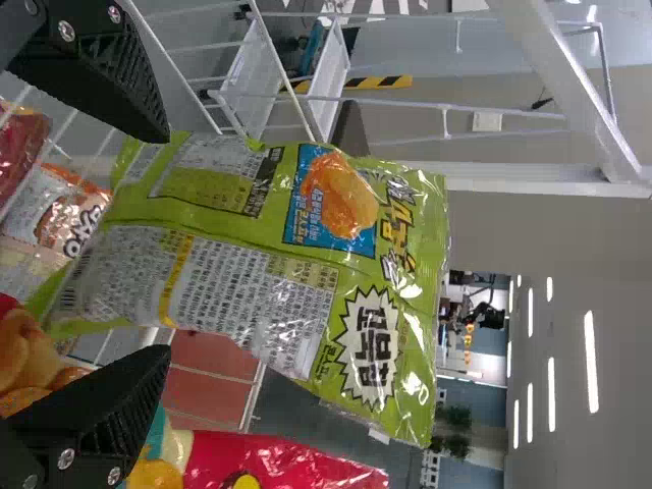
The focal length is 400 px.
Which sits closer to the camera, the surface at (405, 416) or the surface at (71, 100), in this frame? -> The surface at (71, 100)
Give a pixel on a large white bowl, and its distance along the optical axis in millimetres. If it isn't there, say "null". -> null
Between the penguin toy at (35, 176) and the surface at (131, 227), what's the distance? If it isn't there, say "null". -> null
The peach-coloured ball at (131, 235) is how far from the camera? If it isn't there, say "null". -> null
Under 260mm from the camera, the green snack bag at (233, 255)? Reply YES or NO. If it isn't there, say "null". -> YES
